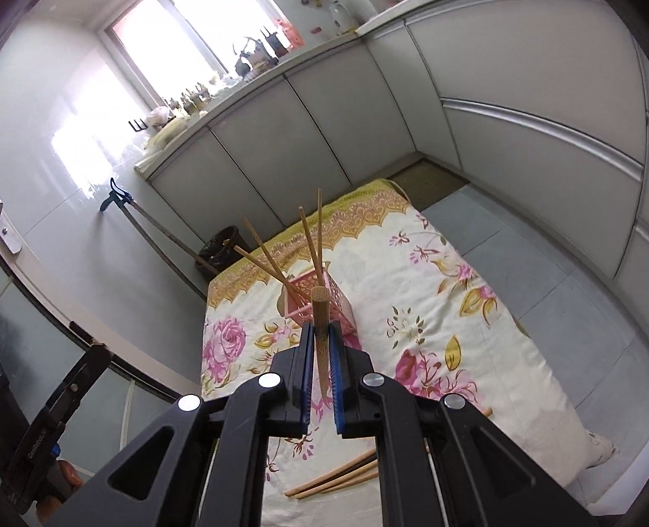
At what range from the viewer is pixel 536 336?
0.471 meters

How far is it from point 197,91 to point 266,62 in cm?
50.9

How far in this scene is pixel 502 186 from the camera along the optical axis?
70.2 centimetres

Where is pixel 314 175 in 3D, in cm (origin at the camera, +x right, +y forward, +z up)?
(-4.7, 120.4, 42.4)

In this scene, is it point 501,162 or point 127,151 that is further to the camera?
point 127,151

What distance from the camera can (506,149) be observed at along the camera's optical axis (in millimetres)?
568

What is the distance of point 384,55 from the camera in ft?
2.665

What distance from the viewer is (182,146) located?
966mm

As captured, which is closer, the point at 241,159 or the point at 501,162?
the point at 501,162

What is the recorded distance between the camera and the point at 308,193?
1.250m

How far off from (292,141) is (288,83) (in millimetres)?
280

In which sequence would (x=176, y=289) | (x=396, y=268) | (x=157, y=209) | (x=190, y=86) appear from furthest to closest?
(x=190, y=86) > (x=157, y=209) > (x=176, y=289) > (x=396, y=268)

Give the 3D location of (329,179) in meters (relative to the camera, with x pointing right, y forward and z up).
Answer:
(0.026, 1.233, 0.412)

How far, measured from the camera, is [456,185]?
1.015 metres

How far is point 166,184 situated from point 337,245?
0.973 m

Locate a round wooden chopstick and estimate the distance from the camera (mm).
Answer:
[321, 321], 116 mm

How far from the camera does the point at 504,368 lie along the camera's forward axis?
0.244m

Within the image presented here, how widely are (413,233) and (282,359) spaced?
456mm
